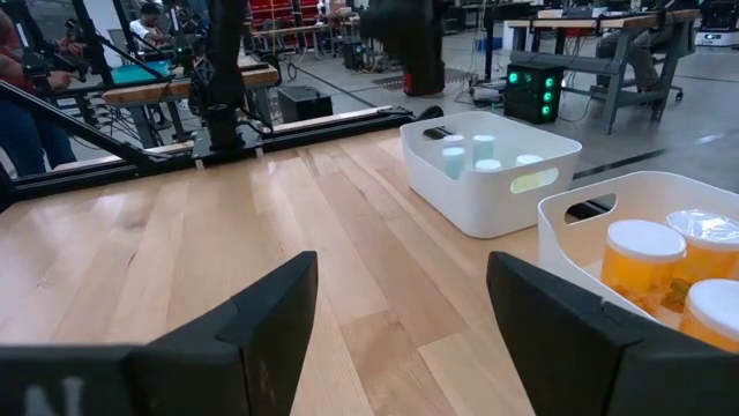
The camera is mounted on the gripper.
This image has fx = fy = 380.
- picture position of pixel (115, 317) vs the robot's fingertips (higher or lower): lower
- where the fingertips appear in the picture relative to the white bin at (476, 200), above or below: below
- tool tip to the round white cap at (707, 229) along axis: 14 centimeters
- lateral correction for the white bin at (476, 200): right
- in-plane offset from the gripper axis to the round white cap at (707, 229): right: 23 centimeters, down: 5 centimeters
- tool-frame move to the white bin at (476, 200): right: 10 centimeters, down: 7 centimeters, forward: 26 centimeters
